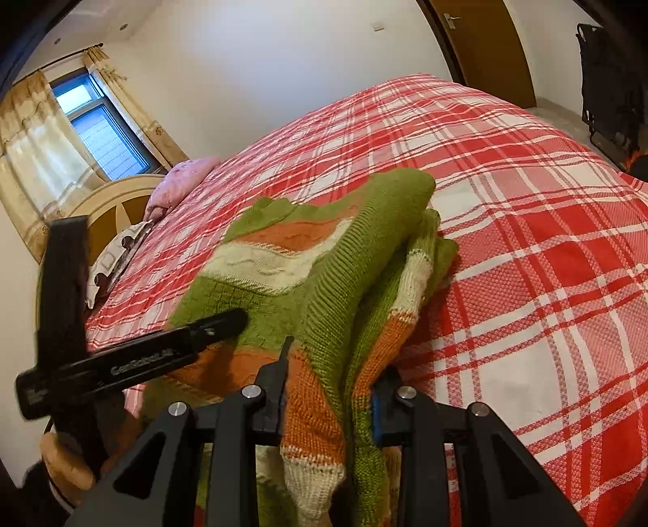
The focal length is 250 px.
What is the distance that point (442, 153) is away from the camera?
25.1 centimetres

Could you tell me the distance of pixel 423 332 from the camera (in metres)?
0.136

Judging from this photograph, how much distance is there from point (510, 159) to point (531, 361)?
0.695ft

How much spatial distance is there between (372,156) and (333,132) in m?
0.256

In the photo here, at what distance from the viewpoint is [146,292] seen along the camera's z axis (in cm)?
47.6

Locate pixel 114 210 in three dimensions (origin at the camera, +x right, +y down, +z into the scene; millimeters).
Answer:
(-1480, -469, 1244)

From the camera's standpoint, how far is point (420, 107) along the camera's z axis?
0.399 metres

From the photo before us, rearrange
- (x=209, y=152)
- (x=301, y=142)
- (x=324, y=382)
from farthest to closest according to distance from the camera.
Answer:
(x=209, y=152)
(x=301, y=142)
(x=324, y=382)

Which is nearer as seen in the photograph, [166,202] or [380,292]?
[380,292]

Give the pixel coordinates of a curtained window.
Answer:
(101, 130)

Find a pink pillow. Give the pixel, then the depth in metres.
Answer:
(182, 183), 1.309 metres

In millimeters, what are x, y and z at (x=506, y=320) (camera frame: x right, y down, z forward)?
(101, 24, 110)

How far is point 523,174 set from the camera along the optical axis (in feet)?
0.543

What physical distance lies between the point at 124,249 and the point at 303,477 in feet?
4.778

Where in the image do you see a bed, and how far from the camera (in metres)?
[526,202], 0.147 metres

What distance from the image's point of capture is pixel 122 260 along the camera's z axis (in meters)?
1.011

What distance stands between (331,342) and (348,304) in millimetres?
17

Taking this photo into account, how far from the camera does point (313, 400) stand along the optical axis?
77mm

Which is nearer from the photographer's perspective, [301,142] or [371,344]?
[371,344]

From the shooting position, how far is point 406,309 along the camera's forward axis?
0.097m
